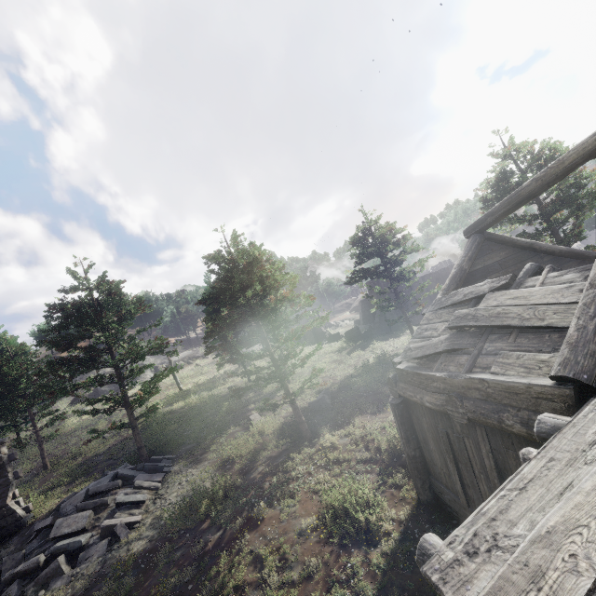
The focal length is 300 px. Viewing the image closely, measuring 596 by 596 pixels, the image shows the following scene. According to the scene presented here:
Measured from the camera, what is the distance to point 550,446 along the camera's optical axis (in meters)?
2.90

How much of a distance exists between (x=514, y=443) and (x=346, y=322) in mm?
45391

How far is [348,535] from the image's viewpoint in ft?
24.2

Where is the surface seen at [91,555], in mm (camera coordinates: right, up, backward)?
(-6981, -8715, -10086)

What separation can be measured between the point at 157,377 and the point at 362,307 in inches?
1260

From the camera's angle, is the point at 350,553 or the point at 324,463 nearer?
the point at 350,553

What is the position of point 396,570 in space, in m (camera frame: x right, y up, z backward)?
(2.04, -5.65, -6.18)

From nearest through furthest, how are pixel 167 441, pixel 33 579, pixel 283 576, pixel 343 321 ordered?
1. pixel 283 576
2. pixel 33 579
3. pixel 167 441
4. pixel 343 321

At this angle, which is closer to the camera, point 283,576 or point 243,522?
point 283,576

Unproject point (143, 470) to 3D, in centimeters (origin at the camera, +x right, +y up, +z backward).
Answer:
(-733, -822, -1417)

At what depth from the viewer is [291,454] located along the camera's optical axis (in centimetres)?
1166

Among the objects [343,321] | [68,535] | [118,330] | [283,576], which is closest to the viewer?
[283,576]

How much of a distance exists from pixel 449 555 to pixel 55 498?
67.5 ft

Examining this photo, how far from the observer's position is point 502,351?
484 cm

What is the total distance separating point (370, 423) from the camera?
1242 cm

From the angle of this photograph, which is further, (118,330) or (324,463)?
(118,330)

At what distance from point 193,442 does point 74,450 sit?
37.6 ft

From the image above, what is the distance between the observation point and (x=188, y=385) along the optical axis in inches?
1308

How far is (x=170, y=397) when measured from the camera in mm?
29375

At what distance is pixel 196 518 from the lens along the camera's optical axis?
988 centimetres

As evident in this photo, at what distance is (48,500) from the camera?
15.4m

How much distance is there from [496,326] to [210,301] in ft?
36.2

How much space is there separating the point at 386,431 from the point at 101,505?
11726 mm
